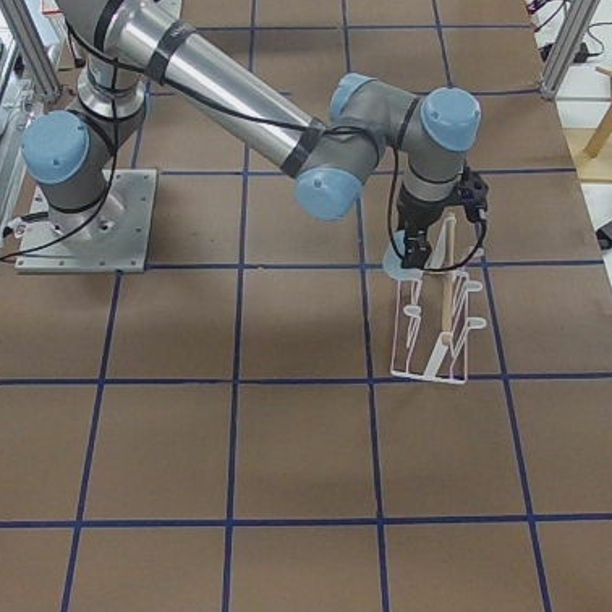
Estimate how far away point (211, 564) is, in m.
0.91
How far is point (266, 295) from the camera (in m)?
1.15
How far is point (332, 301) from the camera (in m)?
1.14
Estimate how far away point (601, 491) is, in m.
0.96
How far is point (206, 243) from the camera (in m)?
1.21
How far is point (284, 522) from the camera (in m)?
0.94
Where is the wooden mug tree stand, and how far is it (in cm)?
(604, 151), 139.9 cm
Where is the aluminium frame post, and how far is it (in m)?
(590, 4), 1.196 m
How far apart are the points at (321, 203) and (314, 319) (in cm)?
40.8
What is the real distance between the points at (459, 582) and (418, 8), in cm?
136.2
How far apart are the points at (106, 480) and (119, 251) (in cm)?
44.1
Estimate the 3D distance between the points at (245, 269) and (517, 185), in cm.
60.9
